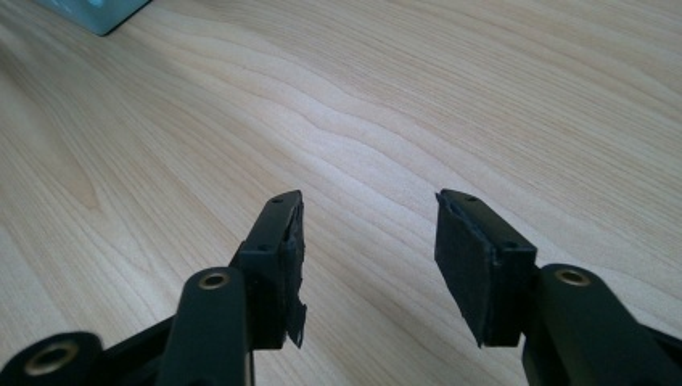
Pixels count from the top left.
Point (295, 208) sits 95mm from the camera.
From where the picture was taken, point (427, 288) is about 143mm away.
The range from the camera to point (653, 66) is 182mm.
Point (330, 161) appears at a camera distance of 176mm.
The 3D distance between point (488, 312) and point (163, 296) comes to 136mm.
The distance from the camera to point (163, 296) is 153mm.
